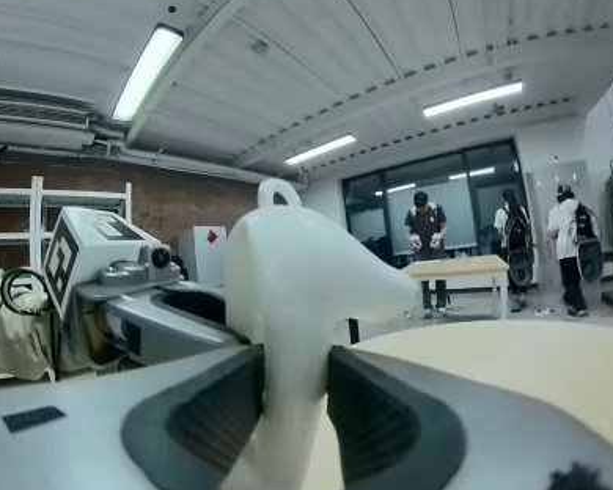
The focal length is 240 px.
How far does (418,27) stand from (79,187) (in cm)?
412.2

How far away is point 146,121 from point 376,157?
12.997ft

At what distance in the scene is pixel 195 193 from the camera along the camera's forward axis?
11.554ft

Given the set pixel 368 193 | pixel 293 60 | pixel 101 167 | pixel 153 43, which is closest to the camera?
pixel 153 43

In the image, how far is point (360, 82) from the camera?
92.77 inches

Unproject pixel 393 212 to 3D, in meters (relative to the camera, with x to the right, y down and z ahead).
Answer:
(1.735, -0.627, 4.529)

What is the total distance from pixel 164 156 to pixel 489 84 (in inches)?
176.06

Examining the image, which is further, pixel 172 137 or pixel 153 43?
pixel 172 137

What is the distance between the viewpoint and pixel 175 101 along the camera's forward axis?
7.177ft

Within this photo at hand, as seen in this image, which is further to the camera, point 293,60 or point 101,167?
point 101,167

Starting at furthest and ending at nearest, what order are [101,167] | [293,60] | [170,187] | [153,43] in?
[170,187] → [101,167] → [293,60] → [153,43]

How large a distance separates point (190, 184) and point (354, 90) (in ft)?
9.109

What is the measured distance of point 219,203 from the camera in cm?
385.2

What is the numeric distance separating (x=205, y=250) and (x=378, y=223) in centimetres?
332.5

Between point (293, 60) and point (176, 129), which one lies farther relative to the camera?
point (176, 129)

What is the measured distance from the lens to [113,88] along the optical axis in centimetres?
167.9

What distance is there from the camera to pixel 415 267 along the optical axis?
2418 millimetres

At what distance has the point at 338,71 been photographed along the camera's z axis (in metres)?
2.139

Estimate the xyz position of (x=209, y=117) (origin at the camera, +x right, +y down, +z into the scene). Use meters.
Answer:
(-1.238, -1.636, 2.650)

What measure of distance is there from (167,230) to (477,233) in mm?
5049

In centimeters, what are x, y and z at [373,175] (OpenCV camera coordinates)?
(138.9, -143.5, 467.6)

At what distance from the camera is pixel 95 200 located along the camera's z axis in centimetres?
207.4

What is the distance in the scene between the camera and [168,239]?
3.110 meters
